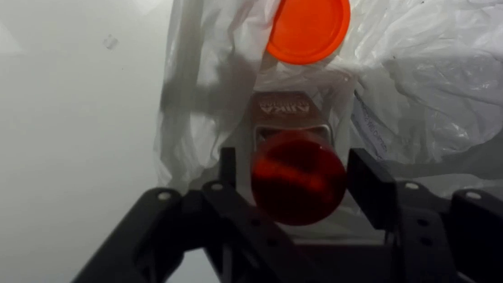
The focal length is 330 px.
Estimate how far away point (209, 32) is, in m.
0.15
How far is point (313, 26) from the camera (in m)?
0.18
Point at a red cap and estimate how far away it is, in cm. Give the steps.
Position in the image: (298, 172)
Edge pixels: (298, 130), (298, 225)
Size in the image = 225 - 130 = 95 px
Physical size ~ 4.4 cm
Depth = focal length * physical size / size in the image = 330 * 4.4 / 95 = 15.3 cm
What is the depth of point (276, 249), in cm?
8.5
